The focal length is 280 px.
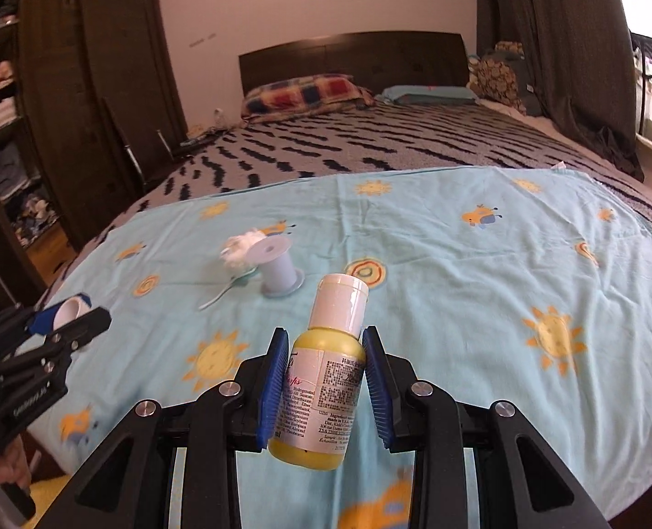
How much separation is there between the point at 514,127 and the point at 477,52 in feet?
3.346

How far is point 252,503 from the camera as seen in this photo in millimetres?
123

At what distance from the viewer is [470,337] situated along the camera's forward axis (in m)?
0.188

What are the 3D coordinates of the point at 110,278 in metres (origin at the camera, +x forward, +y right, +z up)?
(0.368, -0.355, -0.023)

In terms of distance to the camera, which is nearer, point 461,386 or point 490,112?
point 461,386

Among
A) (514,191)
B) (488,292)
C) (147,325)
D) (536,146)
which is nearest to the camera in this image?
(488,292)

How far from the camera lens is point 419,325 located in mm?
212

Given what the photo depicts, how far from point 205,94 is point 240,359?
6.722 feet

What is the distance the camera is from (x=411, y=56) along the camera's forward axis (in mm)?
1355

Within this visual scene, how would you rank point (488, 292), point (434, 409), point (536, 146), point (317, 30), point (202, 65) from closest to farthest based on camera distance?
point (434, 409) → point (488, 292) → point (536, 146) → point (317, 30) → point (202, 65)

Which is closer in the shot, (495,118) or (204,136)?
(495,118)

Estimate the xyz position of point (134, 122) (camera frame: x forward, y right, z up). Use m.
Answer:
(1.209, -1.110, 0.835)

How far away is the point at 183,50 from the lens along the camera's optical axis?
1.402m

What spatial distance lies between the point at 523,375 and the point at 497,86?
5.547 feet

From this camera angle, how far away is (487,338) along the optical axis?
183 mm

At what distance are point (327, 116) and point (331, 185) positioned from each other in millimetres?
949

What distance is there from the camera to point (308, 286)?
0.916ft

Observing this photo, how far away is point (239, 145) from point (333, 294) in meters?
1.090

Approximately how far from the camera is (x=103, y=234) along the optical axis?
1.781ft

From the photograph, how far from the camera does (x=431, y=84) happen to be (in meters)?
1.434

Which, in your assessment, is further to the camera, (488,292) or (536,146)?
(536,146)

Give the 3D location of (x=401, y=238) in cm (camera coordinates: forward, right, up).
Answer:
(31.2, 8.5, 2.9)

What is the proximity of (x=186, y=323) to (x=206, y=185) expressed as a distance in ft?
1.593
